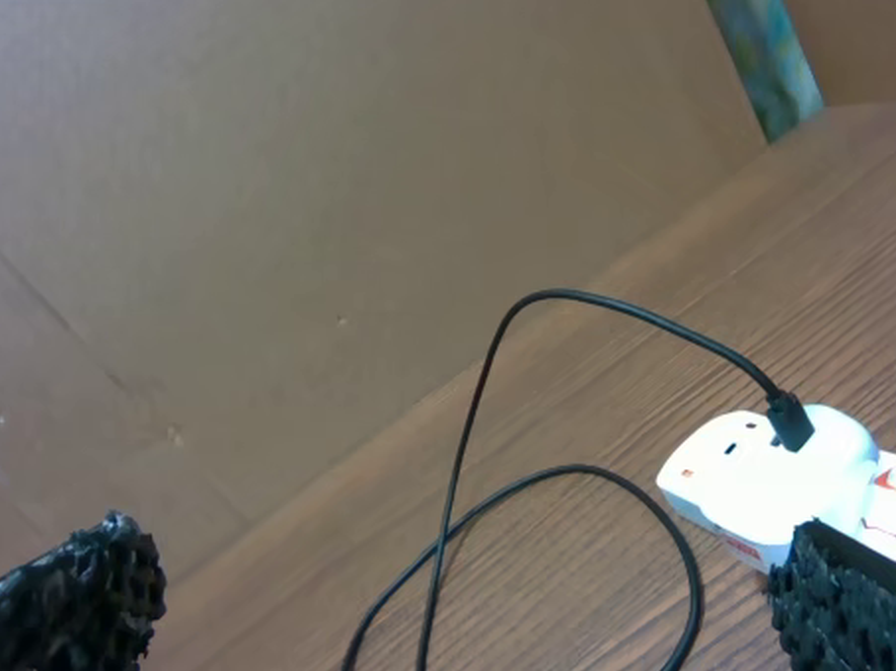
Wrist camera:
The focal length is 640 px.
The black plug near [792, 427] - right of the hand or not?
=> Yes.
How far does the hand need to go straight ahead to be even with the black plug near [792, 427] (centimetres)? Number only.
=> 14.3
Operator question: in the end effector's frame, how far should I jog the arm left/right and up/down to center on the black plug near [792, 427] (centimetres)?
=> right: 12.5 / down: 7.5
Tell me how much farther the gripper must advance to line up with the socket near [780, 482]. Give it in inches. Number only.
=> 5.4
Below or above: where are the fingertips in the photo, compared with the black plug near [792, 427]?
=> Below.
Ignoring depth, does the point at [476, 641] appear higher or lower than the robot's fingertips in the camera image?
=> Lower.
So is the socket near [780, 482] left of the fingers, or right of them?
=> right
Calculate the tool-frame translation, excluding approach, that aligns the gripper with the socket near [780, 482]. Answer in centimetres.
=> right: 12.3 / down: 9.8
